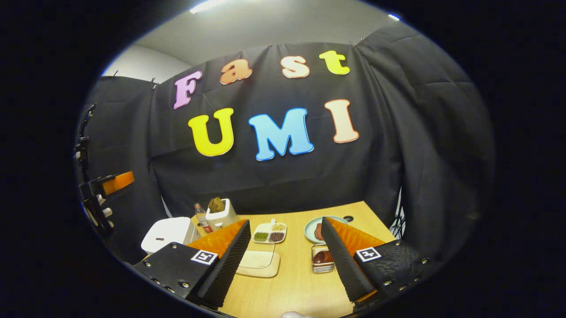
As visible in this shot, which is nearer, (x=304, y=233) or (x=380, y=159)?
(x=304, y=233)

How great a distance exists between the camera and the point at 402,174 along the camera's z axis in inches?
26.49

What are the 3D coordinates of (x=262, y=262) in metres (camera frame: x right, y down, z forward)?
(-0.079, 0.416, 0.397)

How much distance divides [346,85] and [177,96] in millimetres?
1205

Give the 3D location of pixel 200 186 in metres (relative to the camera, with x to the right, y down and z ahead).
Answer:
(-0.577, 0.192, 0.856)

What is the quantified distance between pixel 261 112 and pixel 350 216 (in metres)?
0.802

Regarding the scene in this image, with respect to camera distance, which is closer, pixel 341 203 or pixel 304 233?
pixel 304 233

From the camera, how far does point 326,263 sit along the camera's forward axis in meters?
0.299

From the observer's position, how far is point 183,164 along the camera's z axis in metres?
0.827

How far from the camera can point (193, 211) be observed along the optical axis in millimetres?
889

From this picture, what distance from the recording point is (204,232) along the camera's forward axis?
615 mm

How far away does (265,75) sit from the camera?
0.751 metres

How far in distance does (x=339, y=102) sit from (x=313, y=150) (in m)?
0.385

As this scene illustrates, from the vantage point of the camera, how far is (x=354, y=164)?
2.619 feet

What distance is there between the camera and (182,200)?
34.28 inches

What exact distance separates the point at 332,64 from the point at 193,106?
1016mm

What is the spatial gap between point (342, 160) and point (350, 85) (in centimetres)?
56.8

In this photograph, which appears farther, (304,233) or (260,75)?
(260,75)

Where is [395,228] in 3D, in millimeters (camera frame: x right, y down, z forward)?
(859, 584, 731)

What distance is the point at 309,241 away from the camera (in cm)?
50.1

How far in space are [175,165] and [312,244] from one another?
3.385 ft
